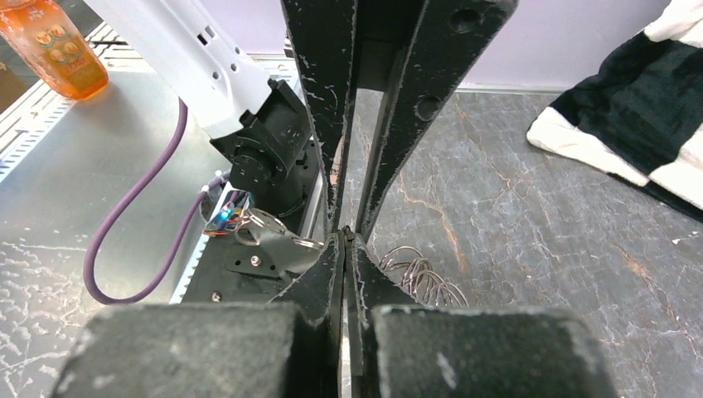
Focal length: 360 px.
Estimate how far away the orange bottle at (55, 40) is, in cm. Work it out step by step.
Real size ≈ 9.3 cm
Endpoints: (29, 66), (73, 24)
Size in the image = √((73 − 29)² + (66 − 24)²) = 61 px
Depth = focal length × real size / size in the image = 360 × 9.3 / 61 = 54.9 cm
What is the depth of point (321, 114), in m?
0.125
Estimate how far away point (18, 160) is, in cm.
52.9
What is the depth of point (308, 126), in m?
0.353
